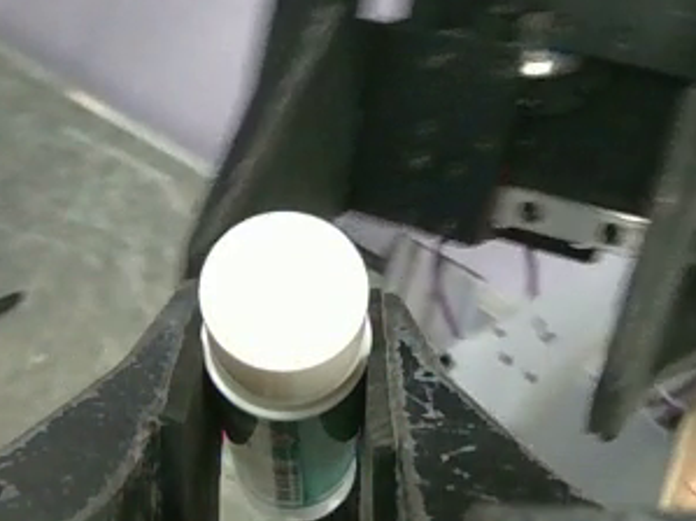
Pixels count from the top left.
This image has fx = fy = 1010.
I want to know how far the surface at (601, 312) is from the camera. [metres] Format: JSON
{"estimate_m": 0.606}

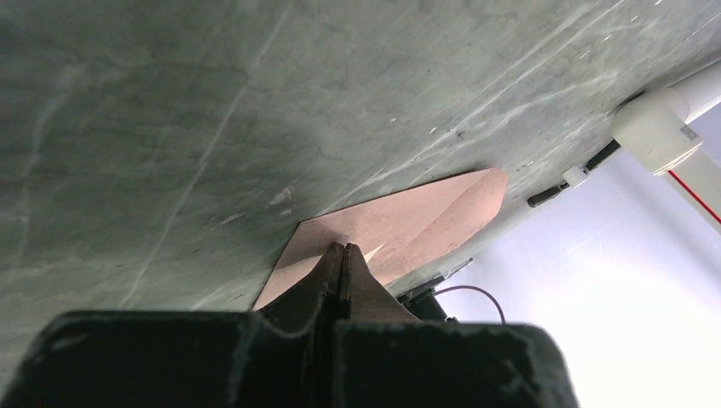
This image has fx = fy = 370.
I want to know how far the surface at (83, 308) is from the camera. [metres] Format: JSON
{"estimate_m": 0.083}

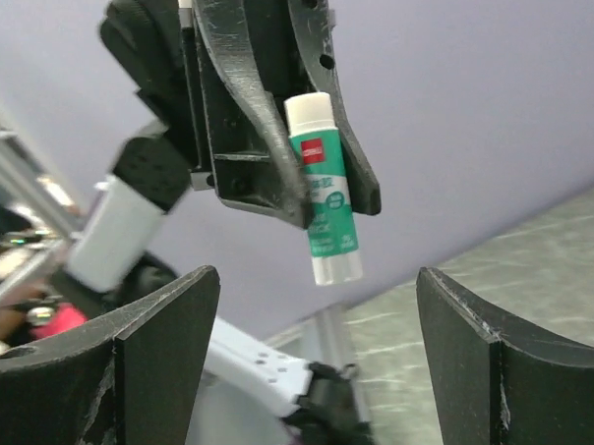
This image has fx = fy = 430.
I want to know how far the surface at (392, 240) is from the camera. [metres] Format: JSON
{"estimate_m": 0.810}

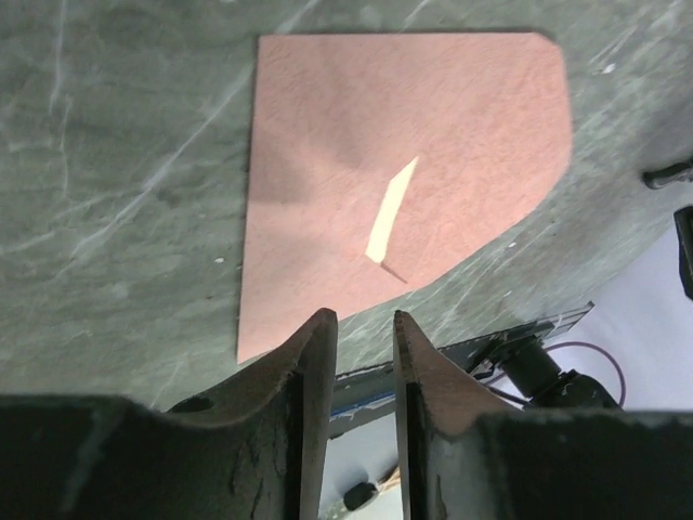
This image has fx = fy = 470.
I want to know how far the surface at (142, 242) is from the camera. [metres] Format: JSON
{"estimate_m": 0.153}

